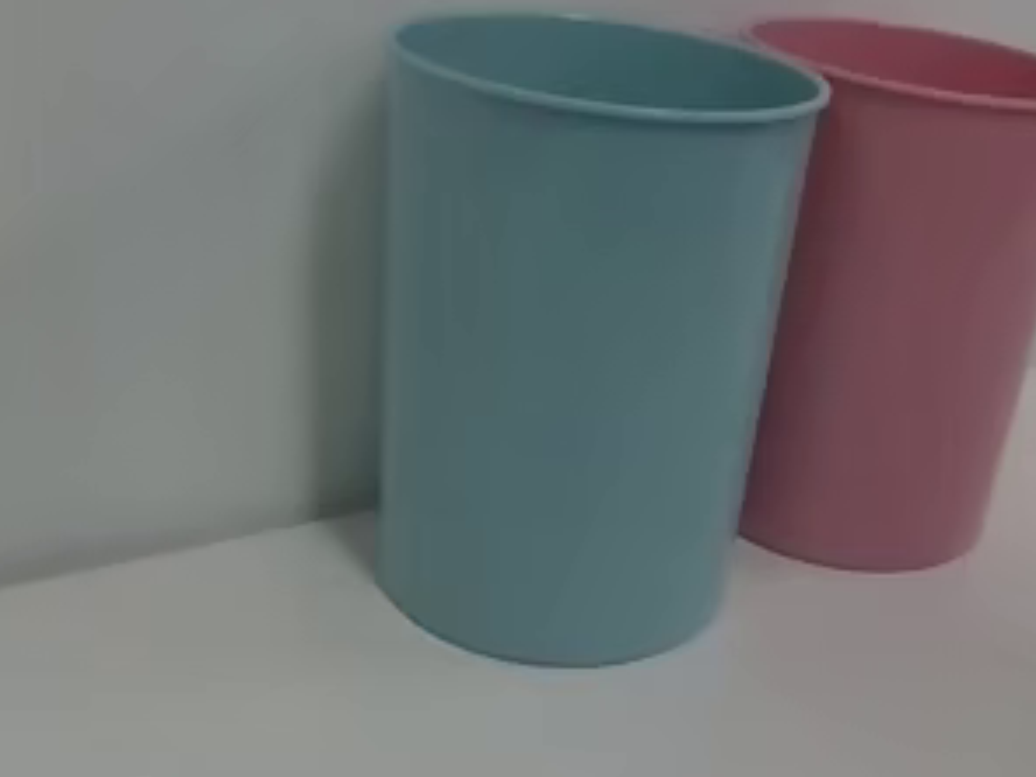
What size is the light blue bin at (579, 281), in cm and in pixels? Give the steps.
Real size ≈ 26.7 cm
Opposite edges: (499, 656), (617, 26)
Size in the image = √((617 - 499)² + (656 - 26)²) = 641 px
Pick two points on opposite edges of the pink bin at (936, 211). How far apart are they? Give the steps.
Real size ≈ 26.6 cm
Opposite edges: (920, 566), (927, 30)
Size in the image = √((927 - 920)² + (566 - 30)²) = 536 px
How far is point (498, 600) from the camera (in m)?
0.527
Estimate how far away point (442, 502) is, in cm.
52.1
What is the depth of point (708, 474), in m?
0.529
